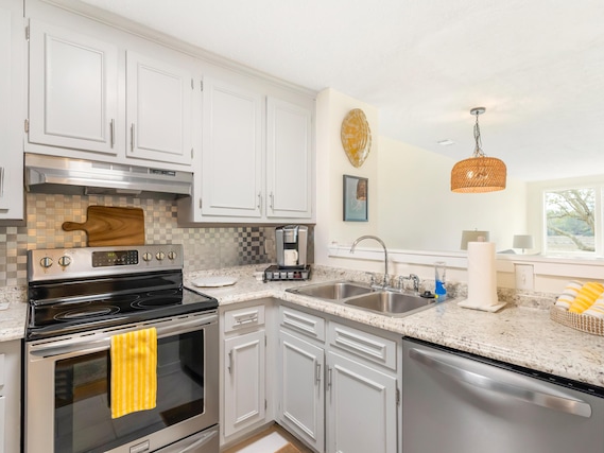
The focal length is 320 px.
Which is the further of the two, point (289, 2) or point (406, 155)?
point (406, 155)

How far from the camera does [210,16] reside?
1.65 m

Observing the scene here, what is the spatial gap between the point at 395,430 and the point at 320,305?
2.00 ft

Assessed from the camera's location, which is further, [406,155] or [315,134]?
[406,155]

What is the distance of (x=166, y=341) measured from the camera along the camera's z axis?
147 centimetres

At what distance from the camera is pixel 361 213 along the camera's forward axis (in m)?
2.65

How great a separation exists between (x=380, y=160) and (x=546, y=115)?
5.37ft

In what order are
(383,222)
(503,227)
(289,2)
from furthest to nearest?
(503,227), (383,222), (289,2)

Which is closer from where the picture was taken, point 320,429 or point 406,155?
point 320,429

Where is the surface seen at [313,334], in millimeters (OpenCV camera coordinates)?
(65, 570, 1662)

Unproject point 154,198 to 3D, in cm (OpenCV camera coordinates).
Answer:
(-94, -18, 206)

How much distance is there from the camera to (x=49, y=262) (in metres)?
1.62

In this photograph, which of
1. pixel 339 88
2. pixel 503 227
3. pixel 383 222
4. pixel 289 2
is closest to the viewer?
pixel 289 2

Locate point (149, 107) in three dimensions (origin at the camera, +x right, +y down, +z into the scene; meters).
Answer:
(-0.83, -0.65, 1.77)

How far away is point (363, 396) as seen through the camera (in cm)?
141

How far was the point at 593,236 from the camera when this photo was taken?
248 inches

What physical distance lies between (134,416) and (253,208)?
1.29 meters

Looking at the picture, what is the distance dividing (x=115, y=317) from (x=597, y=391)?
1649 mm

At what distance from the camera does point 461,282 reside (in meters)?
1.69

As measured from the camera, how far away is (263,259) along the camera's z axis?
2.58 m

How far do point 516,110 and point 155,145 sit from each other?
10.0 ft

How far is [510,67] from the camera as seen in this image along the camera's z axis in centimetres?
205

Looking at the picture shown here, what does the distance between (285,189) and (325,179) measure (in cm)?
34
